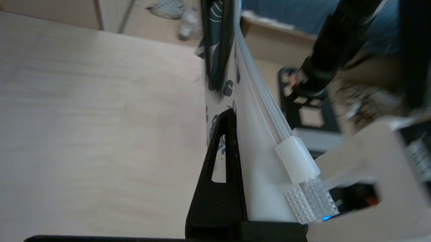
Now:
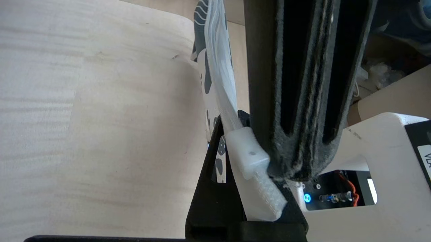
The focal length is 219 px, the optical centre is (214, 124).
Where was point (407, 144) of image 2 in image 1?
[396, 147]
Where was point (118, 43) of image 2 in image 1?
[155, 70]
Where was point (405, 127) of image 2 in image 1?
[397, 131]
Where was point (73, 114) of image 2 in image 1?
[122, 118]
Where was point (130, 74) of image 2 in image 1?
[163, 91]
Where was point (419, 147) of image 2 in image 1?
[405, 148]
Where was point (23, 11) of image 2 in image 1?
[95, 51]
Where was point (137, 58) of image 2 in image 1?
[169, 81]
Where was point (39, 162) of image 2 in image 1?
[97, 149]
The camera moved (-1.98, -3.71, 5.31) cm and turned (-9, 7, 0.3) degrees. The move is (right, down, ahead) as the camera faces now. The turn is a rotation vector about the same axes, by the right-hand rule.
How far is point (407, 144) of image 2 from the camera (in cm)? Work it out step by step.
In image 1: (396, 147)
Lens distortion: small
Without the rotation = (396, 147) rotated by (9, -7, -0.3) degrees = (354, 111)
Disparity in x = 354 - 407 = -53 px
Pixels from centre = 354 - 214 = 140 px
Depth = (focal length * move right - pixels from centre * move ahead) / disparity = (219 * (-1.98) - 140 * 5.31) / (-53) = (-433.62 - 743.4) / (-53) = -1177.02 / (-53) = 22.2 cm
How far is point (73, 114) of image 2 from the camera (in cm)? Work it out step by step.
In image 1: (122, 118)
Lens distortion: small
Without the rotation = (122, 118) rotated by (9, -7, -0.3) degrees = (87, 82)
Disparity in y = 82 - 114 = -32 px
Pixels from centre = 82 - 124 = -42 px
Depth = (focal length * move down - pixels from centre * move ahead) / disparity = (219 * (-3.71) - (-42) * 5.31) / (-32) = (-812.49 - (-223.02)) / (-32) = -589.47 / (-32) = 18.4 cm
